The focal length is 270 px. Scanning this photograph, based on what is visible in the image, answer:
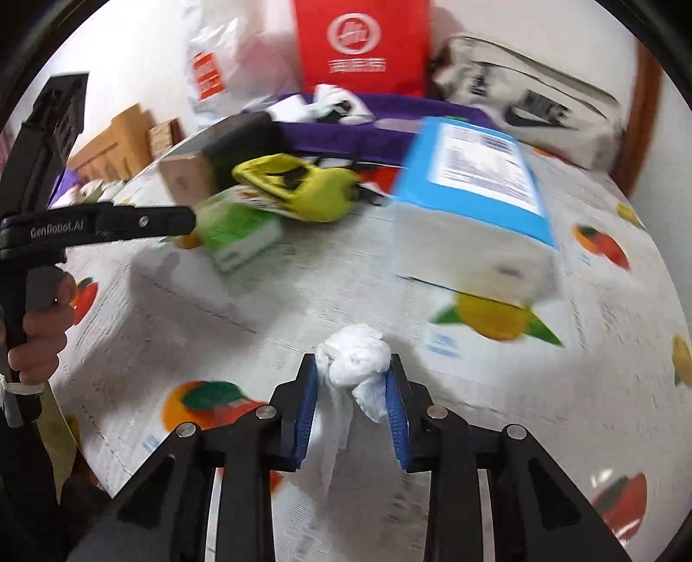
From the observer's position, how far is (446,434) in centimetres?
6.4

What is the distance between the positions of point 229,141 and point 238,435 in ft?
0.812

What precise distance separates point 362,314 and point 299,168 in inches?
6.41

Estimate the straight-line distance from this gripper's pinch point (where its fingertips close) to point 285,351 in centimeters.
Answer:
3.7

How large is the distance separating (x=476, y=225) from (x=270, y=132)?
249 mm

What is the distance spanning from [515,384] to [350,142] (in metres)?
0.258

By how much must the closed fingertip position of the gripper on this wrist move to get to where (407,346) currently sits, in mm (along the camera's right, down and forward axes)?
(28, -10, 4)

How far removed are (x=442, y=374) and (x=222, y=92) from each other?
1.821ft

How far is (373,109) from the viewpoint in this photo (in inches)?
14.38

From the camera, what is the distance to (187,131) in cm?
63.7

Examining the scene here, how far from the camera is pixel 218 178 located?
0.679ft

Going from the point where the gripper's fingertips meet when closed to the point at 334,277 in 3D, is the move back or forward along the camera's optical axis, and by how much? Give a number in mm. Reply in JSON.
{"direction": "forward", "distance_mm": 35}

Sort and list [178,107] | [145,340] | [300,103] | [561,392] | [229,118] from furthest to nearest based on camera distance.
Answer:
[178,107]
[300,103]
[229,118]
[145,340]
[561,392]

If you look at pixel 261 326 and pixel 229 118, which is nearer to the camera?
pixel 261 326

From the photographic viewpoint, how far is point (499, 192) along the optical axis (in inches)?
4.75

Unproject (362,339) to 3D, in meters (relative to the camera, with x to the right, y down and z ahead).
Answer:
(0.004, 0.019, 0.112)

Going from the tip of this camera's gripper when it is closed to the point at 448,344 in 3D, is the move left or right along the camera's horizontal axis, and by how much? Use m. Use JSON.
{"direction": "right", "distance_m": 0.049}

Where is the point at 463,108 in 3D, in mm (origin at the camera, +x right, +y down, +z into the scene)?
(176, -293, 318)

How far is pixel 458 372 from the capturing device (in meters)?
0.121

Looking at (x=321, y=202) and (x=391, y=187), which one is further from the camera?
(x=391, y=187)

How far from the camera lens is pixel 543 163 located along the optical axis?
0.912 feet

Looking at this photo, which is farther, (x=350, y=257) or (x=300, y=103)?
(x=300, y=103)

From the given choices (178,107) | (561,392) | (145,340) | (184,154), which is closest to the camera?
(561,392)

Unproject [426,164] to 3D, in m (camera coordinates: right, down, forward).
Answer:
(0.043, -0.074, 0.137)

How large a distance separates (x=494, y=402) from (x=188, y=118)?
985 millimetres

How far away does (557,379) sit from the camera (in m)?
0.110

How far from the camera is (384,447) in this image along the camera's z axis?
0.338 feet
